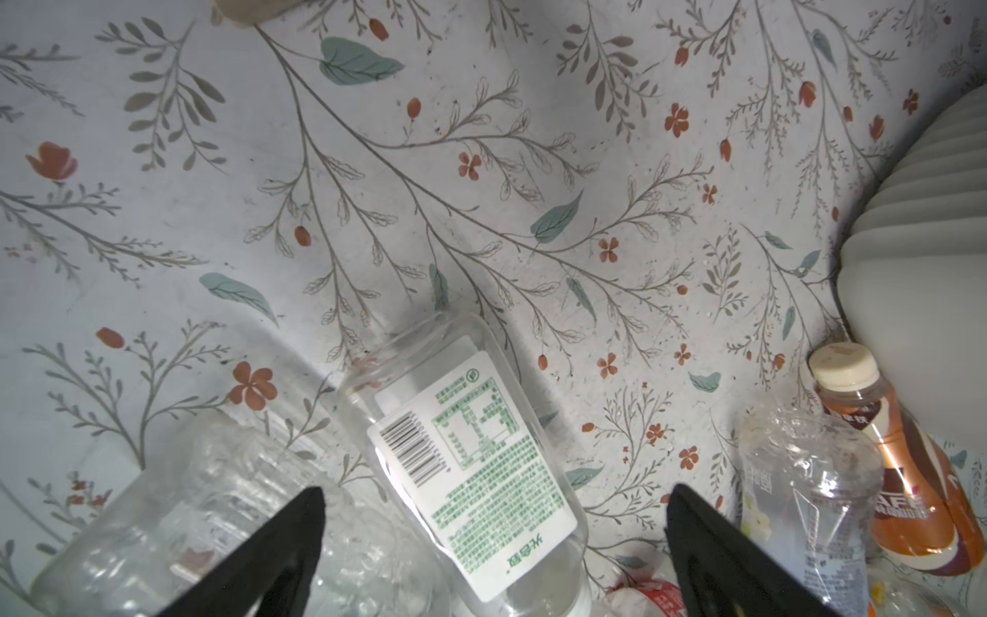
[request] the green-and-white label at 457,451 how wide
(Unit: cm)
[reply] 5.3
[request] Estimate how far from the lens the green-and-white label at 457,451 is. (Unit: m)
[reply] 0.138
